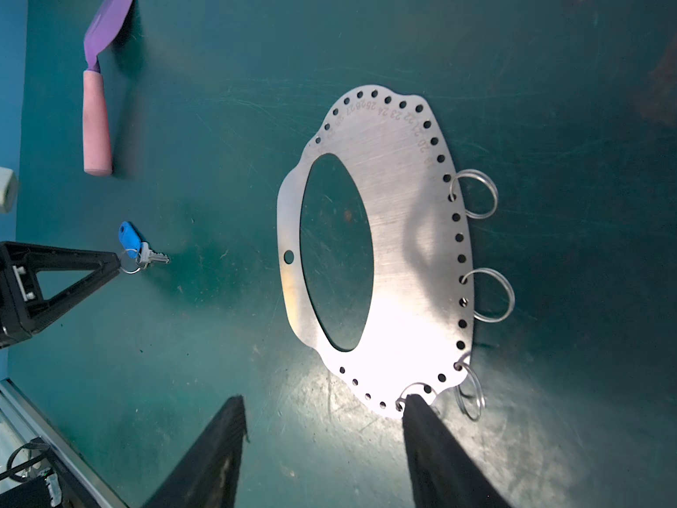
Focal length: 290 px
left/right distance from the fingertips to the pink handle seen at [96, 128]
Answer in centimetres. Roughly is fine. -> left by 24 cm
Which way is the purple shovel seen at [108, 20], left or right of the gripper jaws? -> left
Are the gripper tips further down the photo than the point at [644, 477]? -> no
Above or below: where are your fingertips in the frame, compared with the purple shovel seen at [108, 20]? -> below
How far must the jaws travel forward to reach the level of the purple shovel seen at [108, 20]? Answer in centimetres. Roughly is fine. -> about 33 cm
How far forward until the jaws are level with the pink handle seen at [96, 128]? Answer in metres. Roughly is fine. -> about 0.27 m
